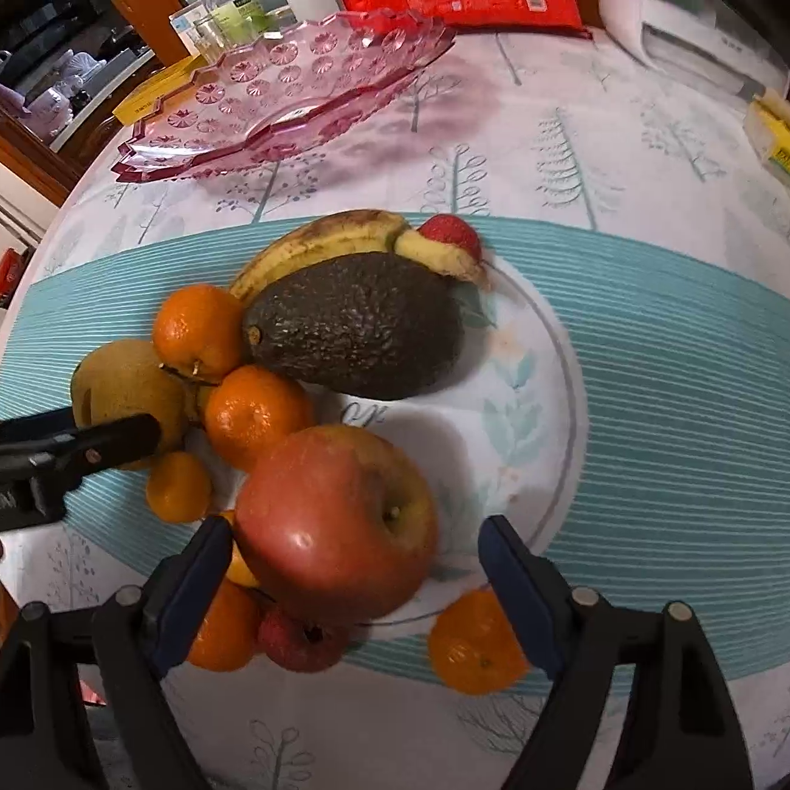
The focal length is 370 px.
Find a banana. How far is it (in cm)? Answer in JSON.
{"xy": [329, 237], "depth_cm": 14.9}
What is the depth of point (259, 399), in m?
0.137
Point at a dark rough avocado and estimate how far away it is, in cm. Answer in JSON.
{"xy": [366, 324], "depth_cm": 11.5}
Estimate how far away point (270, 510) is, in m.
0.101
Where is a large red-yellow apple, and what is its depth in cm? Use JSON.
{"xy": [335, 530], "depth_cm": 9.6}
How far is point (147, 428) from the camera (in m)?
0.142
